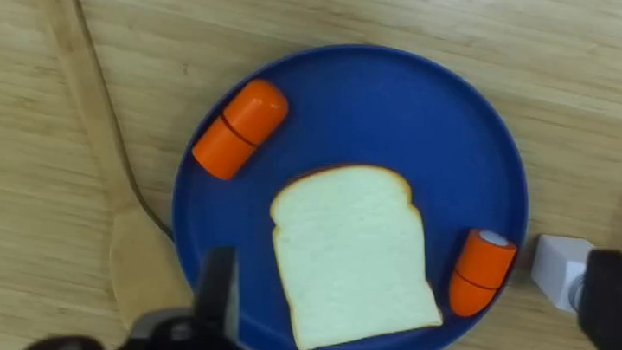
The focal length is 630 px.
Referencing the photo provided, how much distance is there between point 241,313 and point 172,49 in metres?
0.202

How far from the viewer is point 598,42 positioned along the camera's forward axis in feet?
1.387

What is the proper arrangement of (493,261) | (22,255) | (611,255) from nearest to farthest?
(611,255), (493,261), (22,255)

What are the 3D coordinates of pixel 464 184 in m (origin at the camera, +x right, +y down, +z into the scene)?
(0.109, 0.007, 0.452)

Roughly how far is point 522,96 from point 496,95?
0.69 inches

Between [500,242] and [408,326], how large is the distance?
0.090m

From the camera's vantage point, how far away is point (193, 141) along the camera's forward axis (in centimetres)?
42.1

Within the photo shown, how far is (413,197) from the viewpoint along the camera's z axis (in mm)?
456

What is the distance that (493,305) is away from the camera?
0.488m

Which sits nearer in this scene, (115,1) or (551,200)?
(115,1)

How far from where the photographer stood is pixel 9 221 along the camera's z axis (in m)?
0.460

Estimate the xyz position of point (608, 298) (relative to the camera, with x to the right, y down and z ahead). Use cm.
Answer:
(6.9, 2.9, 14.9)

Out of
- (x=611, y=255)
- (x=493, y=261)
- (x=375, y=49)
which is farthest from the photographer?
(x=493, y=261)

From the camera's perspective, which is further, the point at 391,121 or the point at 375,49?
the point at 391,121

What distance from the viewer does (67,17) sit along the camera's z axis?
405 mm

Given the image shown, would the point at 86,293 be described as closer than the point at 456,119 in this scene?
No

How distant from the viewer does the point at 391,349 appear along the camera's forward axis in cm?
48.3

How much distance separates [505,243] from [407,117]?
0.110 meters

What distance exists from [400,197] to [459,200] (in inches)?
2.03

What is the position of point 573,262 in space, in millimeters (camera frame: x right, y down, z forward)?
(170, 56, 414)

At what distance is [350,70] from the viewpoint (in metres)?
0.423

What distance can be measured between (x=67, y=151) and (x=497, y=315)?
34.2cm

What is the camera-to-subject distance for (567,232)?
467mm
